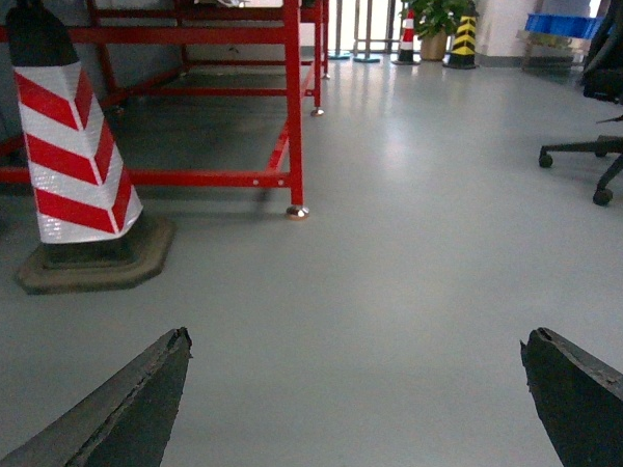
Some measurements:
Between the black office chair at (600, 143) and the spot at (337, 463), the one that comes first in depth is the spot at (337, 463).
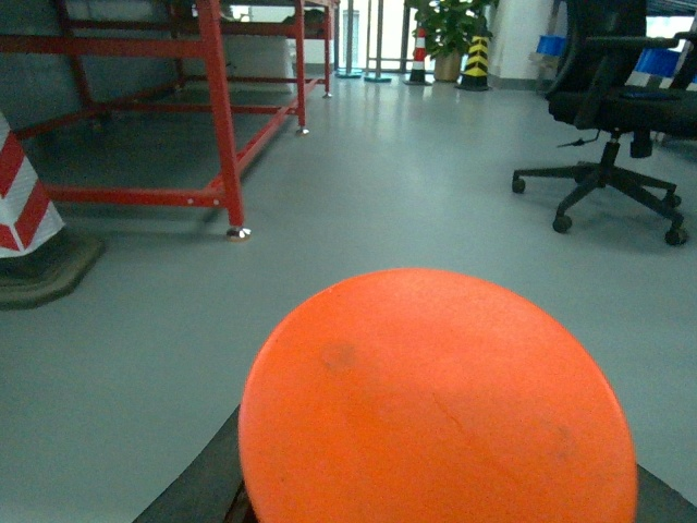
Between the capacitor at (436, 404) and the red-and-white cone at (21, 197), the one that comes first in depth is the capacitor.
